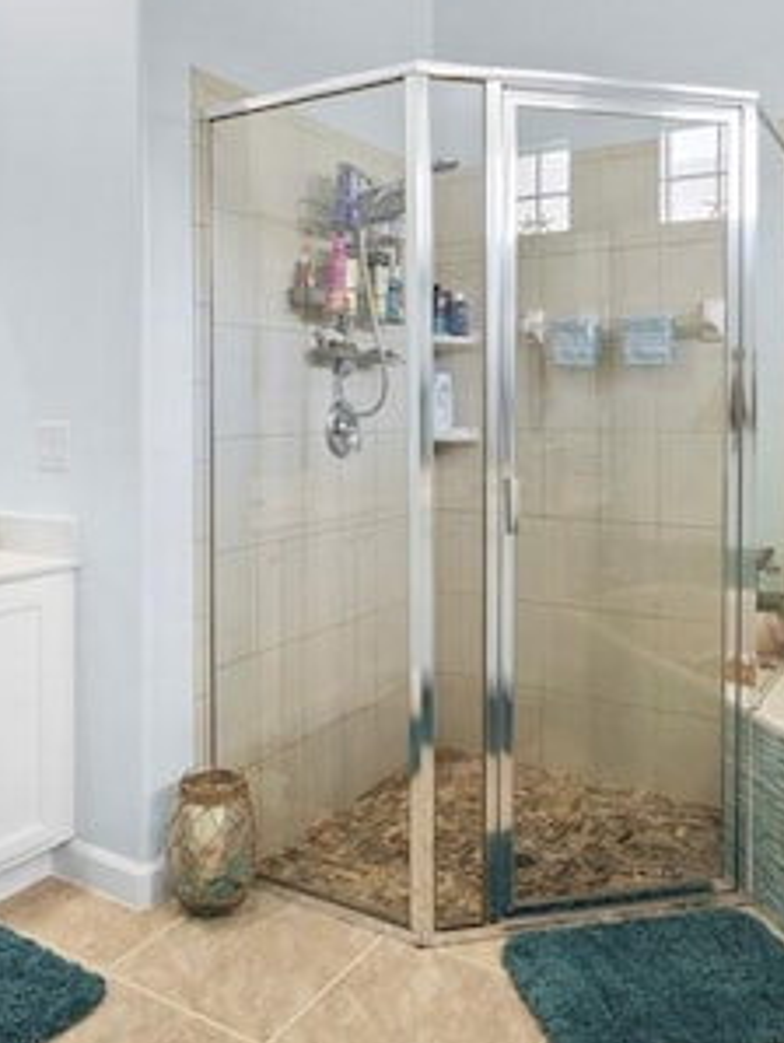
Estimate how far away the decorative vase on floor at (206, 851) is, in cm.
226.6
